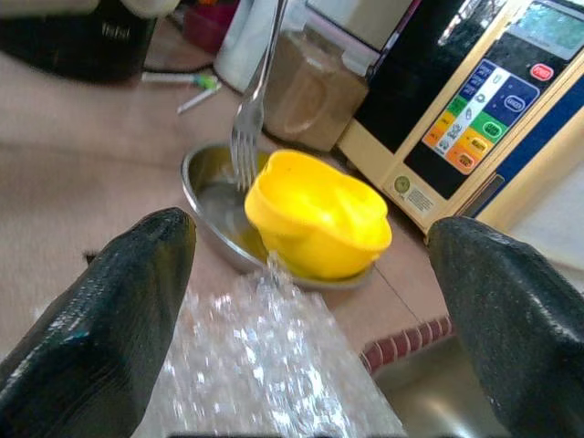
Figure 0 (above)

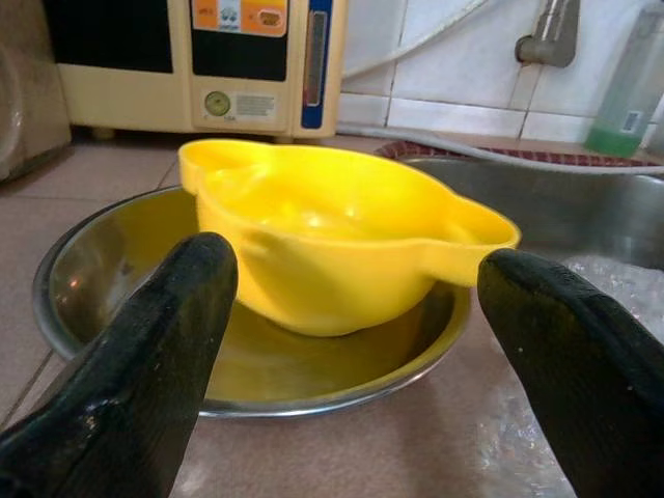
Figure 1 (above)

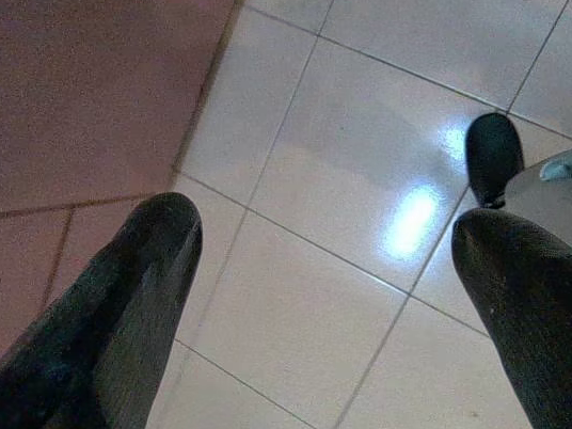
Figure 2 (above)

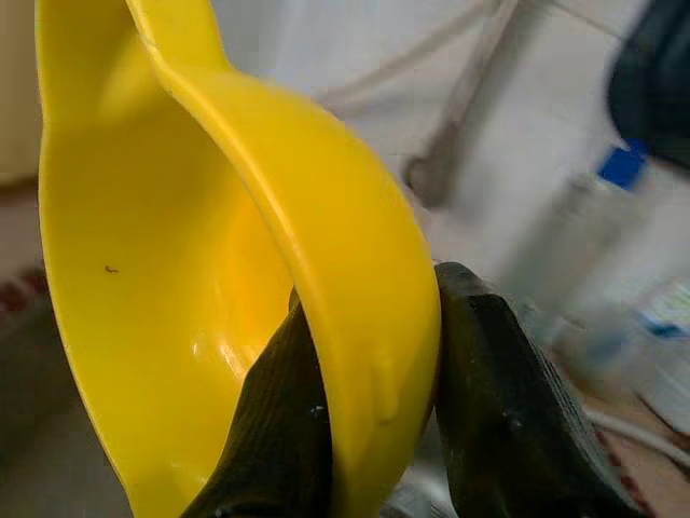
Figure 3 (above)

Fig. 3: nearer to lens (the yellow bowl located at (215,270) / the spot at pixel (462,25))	the yellow bowl located at (215,270)
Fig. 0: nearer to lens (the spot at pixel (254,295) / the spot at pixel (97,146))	the spot at pixel (254,295)
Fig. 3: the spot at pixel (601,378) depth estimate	0.400 meters
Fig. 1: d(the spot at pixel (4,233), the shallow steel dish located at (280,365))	0.175 meters
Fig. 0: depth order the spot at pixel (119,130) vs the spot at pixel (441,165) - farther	the spot at pixel (441,165)
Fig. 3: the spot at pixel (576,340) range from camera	0.431 meters
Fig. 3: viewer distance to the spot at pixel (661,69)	0.343 meters
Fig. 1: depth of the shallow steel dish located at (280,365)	0.164 meters
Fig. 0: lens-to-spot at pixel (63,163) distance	0.244 meters
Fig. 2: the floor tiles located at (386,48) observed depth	0.605 meters
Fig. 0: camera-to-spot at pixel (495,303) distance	0.072 meters
